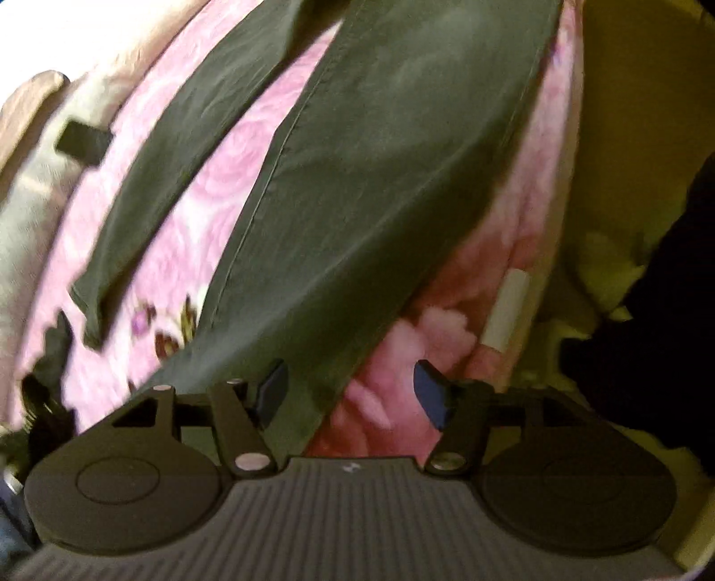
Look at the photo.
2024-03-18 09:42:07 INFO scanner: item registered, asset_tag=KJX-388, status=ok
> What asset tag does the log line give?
The log line gives the asset tag KJX-388.
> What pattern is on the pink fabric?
A floral print
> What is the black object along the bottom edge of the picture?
A two-fingered robot gripper
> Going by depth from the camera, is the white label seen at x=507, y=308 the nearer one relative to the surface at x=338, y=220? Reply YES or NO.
YES
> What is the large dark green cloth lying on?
The dark green cloth is lying on the pink fabric.
